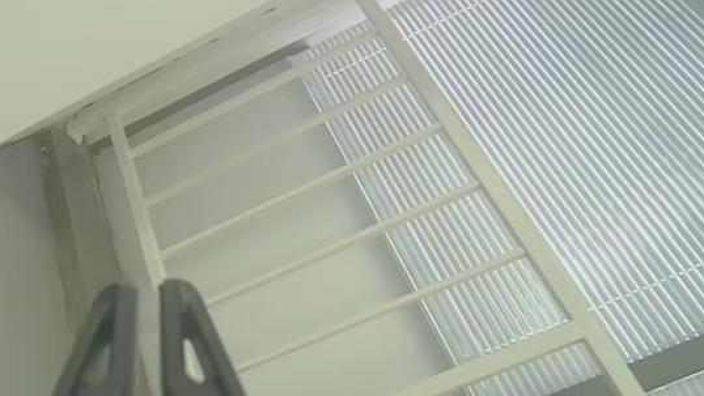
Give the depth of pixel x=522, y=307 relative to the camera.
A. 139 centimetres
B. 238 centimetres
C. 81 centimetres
A.
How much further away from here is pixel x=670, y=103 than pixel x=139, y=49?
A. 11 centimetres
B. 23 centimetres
B.
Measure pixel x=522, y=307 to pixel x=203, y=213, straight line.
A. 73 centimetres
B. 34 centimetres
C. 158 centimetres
A.
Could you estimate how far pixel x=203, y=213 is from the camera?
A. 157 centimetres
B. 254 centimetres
A.
